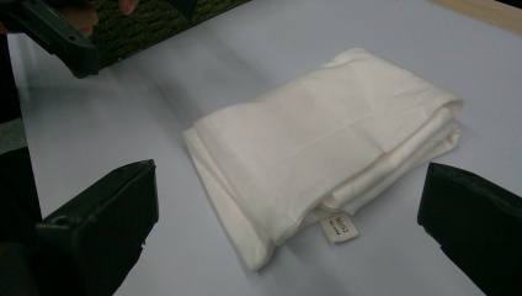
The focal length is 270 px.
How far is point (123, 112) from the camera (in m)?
0.30
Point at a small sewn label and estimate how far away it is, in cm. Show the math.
Position in the image: (340, 227)
Endpoints: (326, 234), (353, 222)
Span in pixels = sqrt((353 - 326)^2 + (234 - 222)^2) = 30 px
True span: about 2.3 cm
Distance = focal length * true span / span in pixels = 270 * 2.3 / 30 = 20.7 cm
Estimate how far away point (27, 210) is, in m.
0.30
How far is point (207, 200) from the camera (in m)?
0.22
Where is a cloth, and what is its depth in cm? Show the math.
Position in the image: (320, 142)
Endpoints: (212, 204), (422, 80)
Span in pixels = sqrt((422 - 212)^2 + (204 - 80)^2) = 244 px
True span: about 20.4 cm
Distance = focal length * true span / span in pixels = 270 * 20.4 / 244 = 22.6 cm
